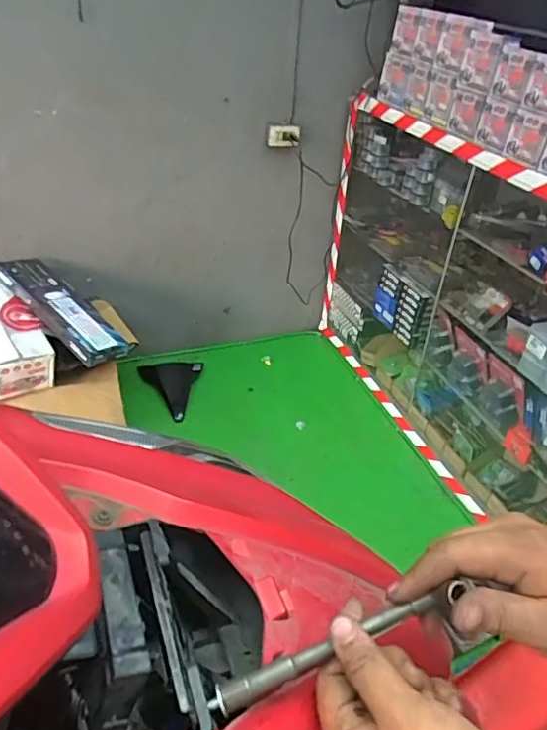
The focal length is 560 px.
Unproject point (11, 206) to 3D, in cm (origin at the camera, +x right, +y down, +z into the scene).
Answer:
(-90.7, -54.7, 195.0)

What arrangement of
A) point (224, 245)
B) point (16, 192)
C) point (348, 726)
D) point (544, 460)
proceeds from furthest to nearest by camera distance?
1. point (224, 245)
2. point (16, 192)
3. point (544, 460)
4. point (348, 726)

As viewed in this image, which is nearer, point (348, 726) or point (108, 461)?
point (348, 726)

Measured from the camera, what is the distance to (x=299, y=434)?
2087 mm

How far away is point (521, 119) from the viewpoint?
1396 millimetres

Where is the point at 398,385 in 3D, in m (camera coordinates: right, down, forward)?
(0.467, 0.077, 2.063)

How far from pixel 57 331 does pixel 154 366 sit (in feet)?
2.035

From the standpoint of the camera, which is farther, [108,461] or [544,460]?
[544,460]

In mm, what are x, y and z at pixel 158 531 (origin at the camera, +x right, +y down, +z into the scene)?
(-79, 115, 386)

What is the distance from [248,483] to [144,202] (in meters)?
1.781

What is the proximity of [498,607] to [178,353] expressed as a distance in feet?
7.243

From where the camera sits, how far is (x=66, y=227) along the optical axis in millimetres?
2060

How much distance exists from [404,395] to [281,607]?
68.74 inches

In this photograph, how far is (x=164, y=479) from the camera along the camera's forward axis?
16.72 inches

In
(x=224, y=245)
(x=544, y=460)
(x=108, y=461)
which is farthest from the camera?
(x=224, y=245)

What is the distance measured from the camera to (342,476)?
1920mm

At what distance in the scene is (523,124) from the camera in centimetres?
139.1

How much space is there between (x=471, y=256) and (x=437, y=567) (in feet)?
5.921

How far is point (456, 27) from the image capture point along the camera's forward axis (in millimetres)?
1571

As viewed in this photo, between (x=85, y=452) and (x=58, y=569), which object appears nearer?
(x=58, y=569)

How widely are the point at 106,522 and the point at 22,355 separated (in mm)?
1406

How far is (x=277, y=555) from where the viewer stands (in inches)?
16.55

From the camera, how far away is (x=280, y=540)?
43.1 cm
